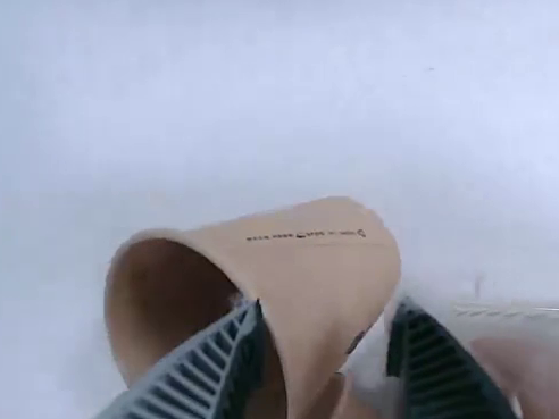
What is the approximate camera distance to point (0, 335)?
230mm

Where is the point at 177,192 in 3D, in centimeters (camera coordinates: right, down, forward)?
(-4.6, -0.8, 23.4)

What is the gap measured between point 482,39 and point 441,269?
0.107 m

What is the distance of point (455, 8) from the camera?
238mm

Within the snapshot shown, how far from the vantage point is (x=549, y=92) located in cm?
22.7

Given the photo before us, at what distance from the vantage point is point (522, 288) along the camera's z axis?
0.700 feet

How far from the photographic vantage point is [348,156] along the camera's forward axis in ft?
0.755

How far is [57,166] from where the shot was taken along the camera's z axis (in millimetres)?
241

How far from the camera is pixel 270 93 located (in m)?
0.238

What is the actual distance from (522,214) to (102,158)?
0.618ft

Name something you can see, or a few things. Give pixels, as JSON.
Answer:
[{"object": "loose paper cup", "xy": [310, 251]}]

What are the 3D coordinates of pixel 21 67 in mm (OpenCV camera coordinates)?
(-123, -67, 251)

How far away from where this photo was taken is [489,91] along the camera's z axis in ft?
0.753

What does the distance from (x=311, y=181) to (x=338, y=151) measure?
18mm

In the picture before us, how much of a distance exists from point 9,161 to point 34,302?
67 mm
